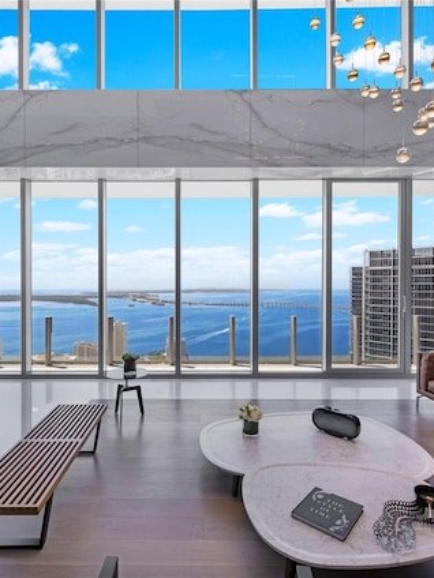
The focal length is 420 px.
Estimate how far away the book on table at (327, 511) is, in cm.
193.4
